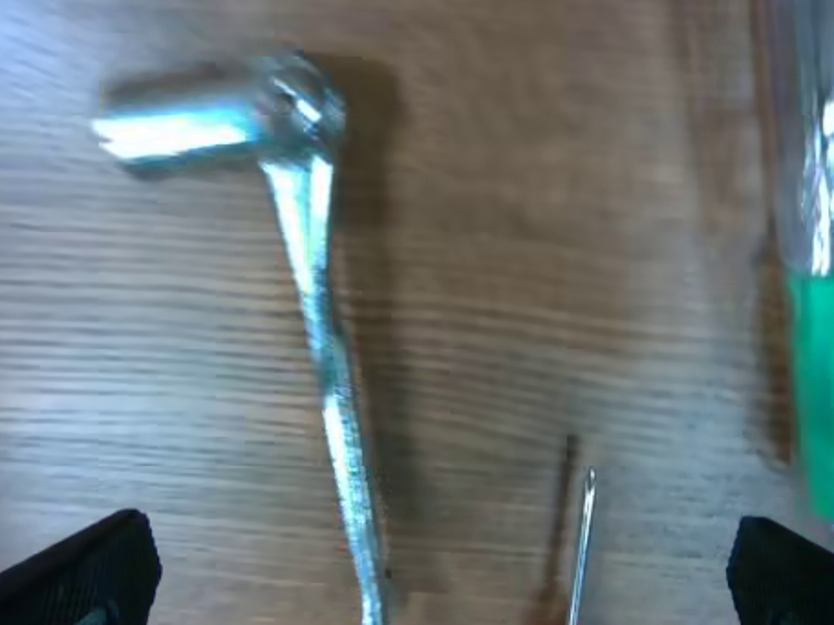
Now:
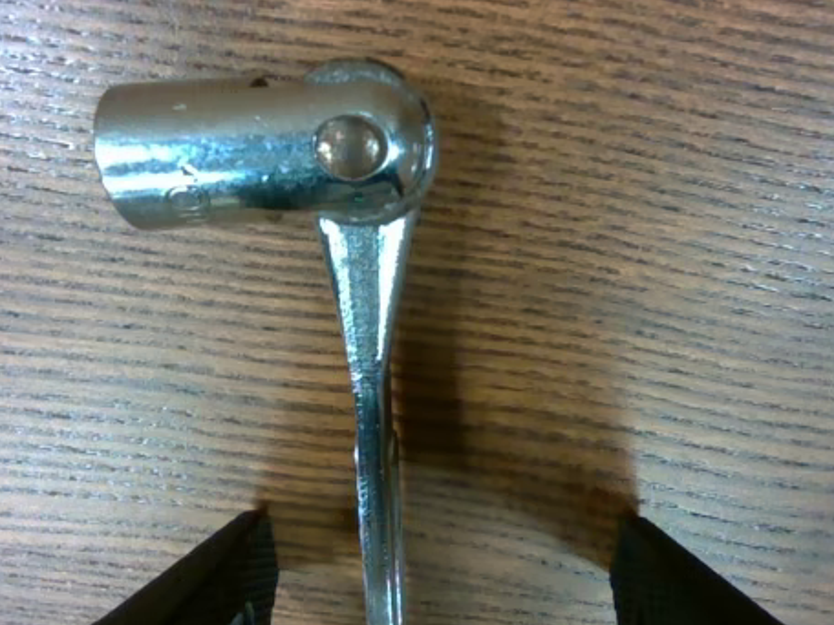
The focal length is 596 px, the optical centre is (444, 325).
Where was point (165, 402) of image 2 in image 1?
[178, 317]
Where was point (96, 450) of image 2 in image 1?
[131, 357]
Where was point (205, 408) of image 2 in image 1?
[208, 320]
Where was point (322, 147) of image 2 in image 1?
[261, 108]
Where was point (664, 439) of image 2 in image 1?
[559, 325]
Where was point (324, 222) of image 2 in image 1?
[266, 165]
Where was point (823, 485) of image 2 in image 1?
[694, 356]
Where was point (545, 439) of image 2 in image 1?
[466, 329]
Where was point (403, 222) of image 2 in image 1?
[324, 163]
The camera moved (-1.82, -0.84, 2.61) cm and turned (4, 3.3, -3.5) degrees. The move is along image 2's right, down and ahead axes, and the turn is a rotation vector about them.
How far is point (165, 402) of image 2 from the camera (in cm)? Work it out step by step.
Same point in image 1: (178, 317)
Lens distortion: small
Corrected for the turn = (178, 317) rotated by (-4, -3.3, 3.5) degrees = (135, 341)
Disparity in y = 341 - 402 = -61 px
Pixels from centre = 341 - 325 = 16 px
Depth = (focal length · move down - pixels from centre · move ahead) / disparity = (596 · (-0.84) - 16 · 2.61) / (-61) = (-500.64 - 41.76) / (-61) = -542.4 / (-61) = 8.9 cm
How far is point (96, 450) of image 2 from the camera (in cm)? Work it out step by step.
Same point in image 1: (131, 357)
Lens distortion: small
Corrected for the turn = (131, 357) rotated by (-4, -3.3, 3.5) degrees = (81, 380)
Disparity in y = 380 - 450 = -70 px
Pixels from centre = 380 - 325 = 55 px
Depth = (focal length · move down - pixels from centre · move ahead) / disparity = (596 · (-0.84) - 55 · 2.61) / (-70) = (-500.64 - 143.55) / (-70) = -644.19 / (-70) = 9.2 cm
